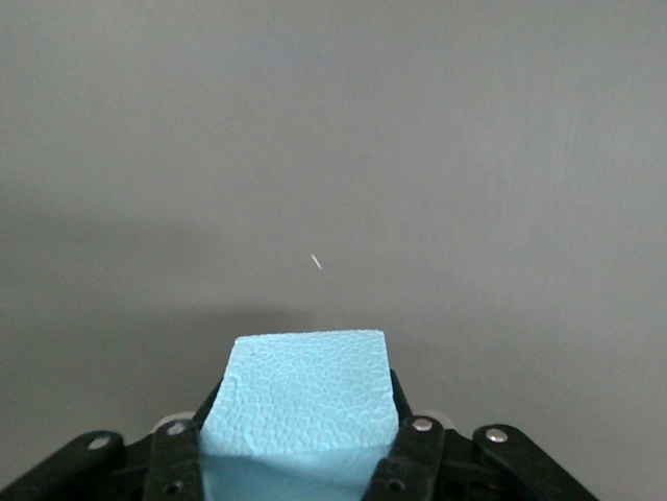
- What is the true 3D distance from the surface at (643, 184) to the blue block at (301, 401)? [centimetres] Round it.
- It comes to 21 centimetres.
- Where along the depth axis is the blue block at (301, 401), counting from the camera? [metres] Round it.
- Approximately 0.13 metres.
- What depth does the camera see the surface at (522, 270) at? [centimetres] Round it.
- Maybe 22 centimetres.
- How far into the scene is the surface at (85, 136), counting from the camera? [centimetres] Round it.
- About 20 centimetres.
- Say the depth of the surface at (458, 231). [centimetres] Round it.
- Its depth is about 21 centimetres.
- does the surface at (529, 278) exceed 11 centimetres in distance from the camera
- Yes.
